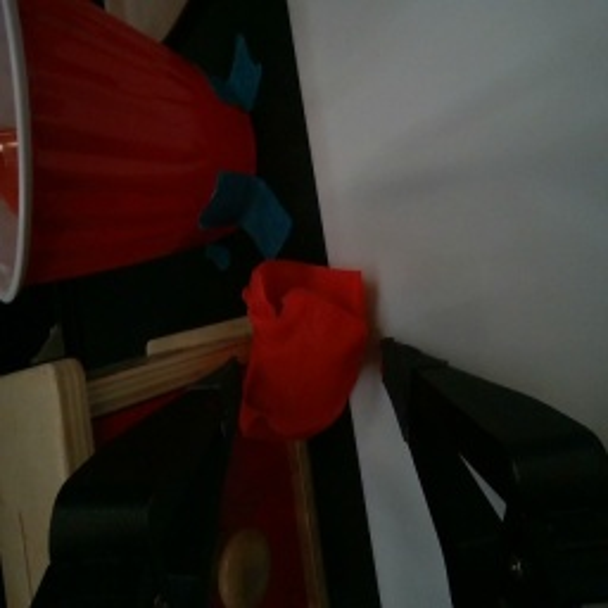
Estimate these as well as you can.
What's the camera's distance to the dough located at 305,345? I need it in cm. I'd estimate 13.6 centimetres.
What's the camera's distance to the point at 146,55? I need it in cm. I'd estimate 14.3 centimetres.
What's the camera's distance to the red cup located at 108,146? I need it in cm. I'd estimate 13.0 centimetres.
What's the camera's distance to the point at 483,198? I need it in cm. I'd estimate 12.2 centimetres.
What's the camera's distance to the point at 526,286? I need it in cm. I'd estimate 11.7 centimetres.
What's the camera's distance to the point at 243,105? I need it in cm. I'd estimate 18.6 centimetres.
